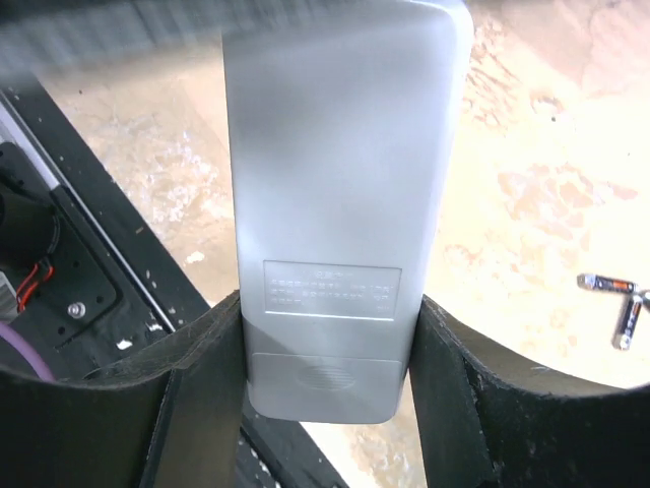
I'd like the distance from the camera to the point at (592,287).
Answer:
about 315mm
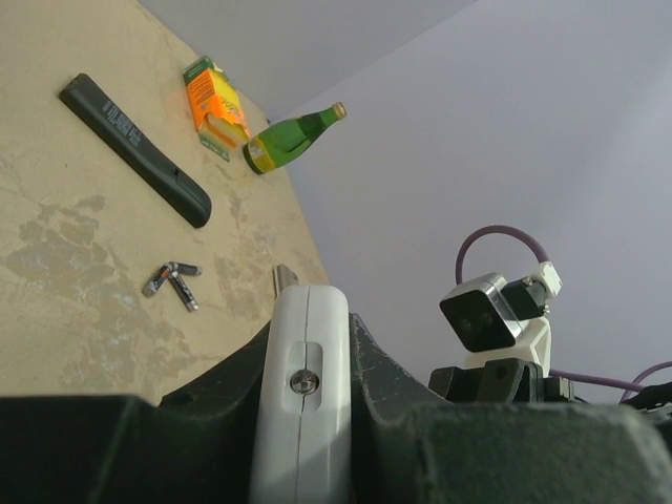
I'd like the distance from the camera to the point at (447,131).
Answer:
about 838mm
